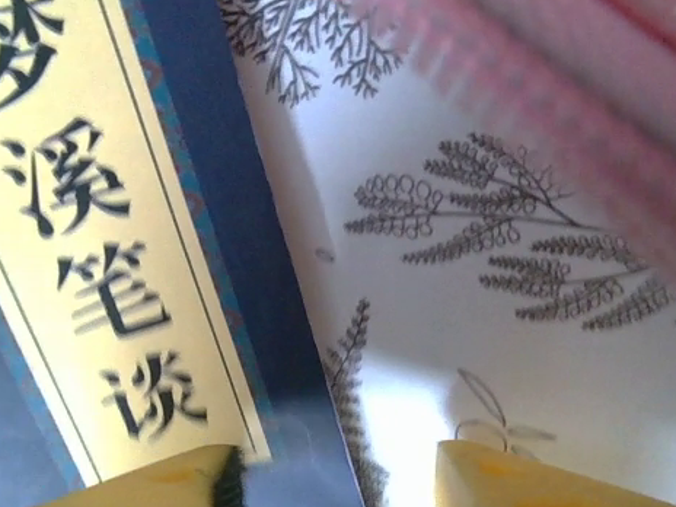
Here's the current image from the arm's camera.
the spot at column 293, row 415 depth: 0.11 metres
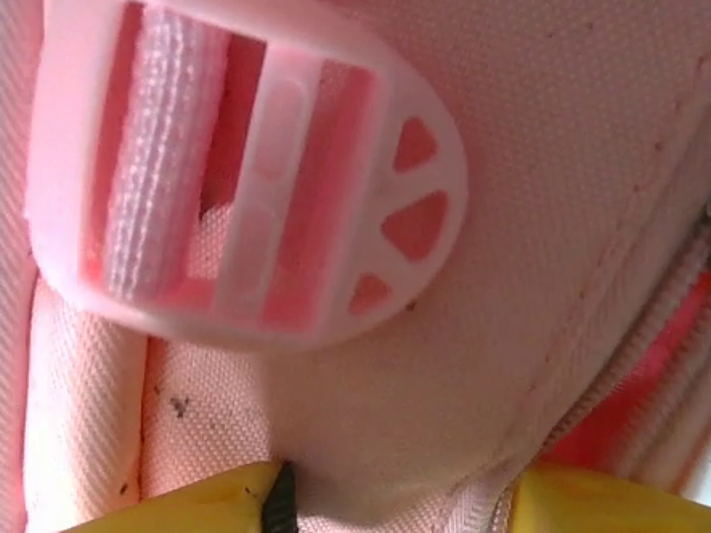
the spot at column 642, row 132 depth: 0.07 metres
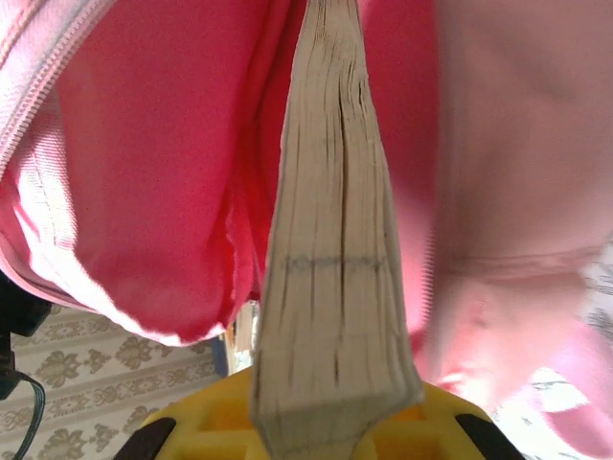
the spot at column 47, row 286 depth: 0.16 metres
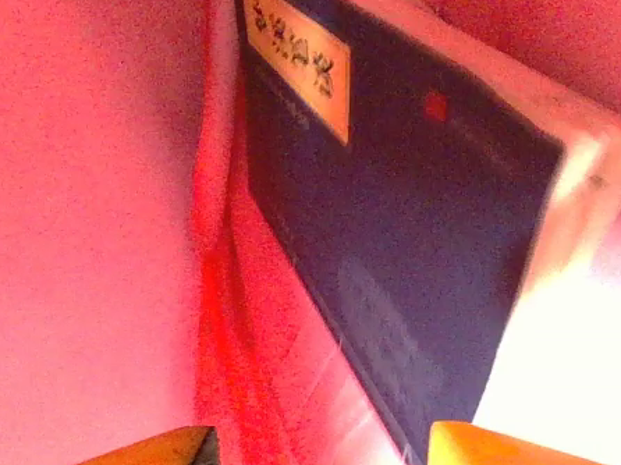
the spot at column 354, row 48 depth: 0.13 metres
